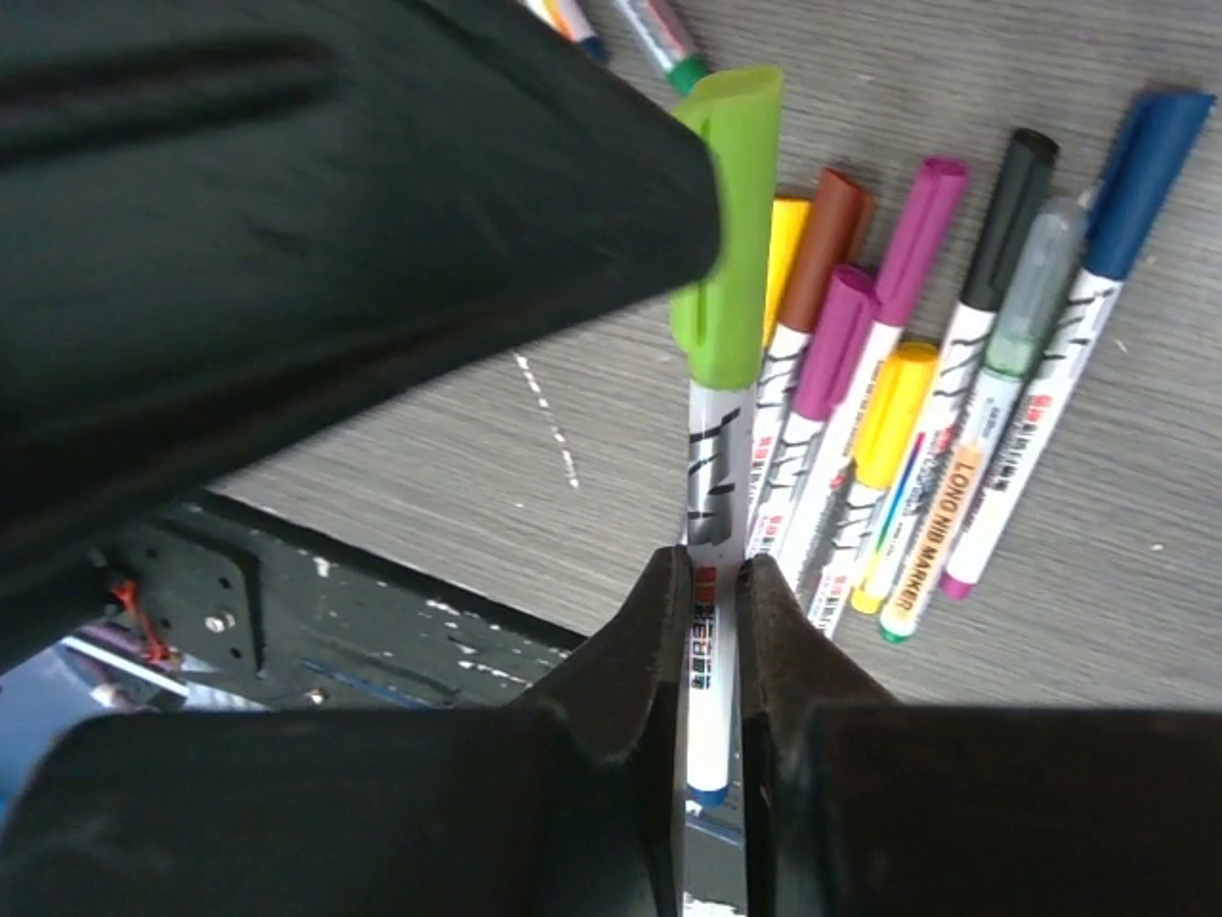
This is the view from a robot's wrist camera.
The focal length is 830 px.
> Hey, how wide's the blue pen cap seen at (1169,115) (mm)?
A gripper closing on the blue pen cap seen at (1169,115) needs an opening of about 15 millimeters.
> which of the green cap seen at (730,109) and the blue pen cap seen at (1169,115) does the camera see from farther away
Between the green cap seen at (730,109) and the blue pen cap seen at (1169,115), the one lying at greater depth is the blue pen cap.
